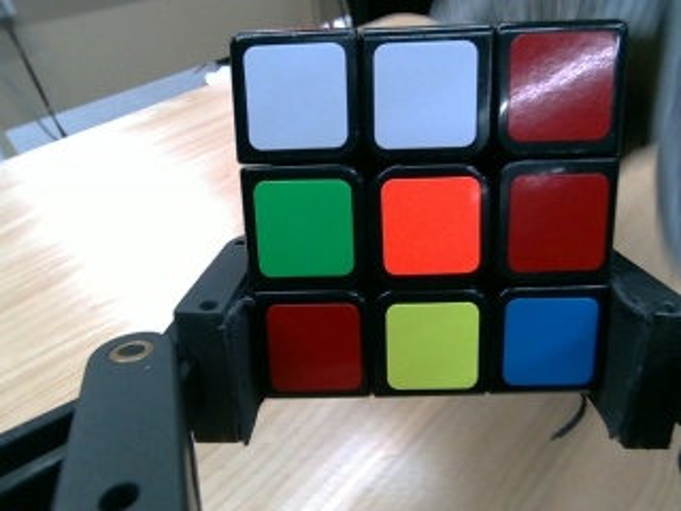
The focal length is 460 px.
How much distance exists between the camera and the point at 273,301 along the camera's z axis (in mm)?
85

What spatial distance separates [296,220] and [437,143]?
1.09 inches

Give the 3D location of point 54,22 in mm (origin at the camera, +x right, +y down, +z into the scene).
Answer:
(-767, -626, 1265)

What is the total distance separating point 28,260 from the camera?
0.935 feet

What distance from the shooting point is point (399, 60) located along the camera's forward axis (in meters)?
0.074

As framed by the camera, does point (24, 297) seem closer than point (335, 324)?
No

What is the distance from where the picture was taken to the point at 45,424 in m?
0.070

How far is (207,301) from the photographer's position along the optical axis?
0.080 metres

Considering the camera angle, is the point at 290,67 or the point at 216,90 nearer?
the point at 290,67

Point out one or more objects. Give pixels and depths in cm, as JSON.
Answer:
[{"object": "cube", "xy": [430, 213], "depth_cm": 8.0}]

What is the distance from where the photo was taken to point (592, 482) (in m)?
0.151

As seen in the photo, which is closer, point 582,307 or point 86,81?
point 582,307

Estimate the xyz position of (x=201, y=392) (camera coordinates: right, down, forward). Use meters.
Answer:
(-0.023, 0.023, 0.077)

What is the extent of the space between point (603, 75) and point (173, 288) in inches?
8.91

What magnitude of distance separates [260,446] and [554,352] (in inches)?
5.09

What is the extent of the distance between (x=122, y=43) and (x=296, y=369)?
1601mm

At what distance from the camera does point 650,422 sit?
0.074 metres

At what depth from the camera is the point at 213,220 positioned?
0.967ft
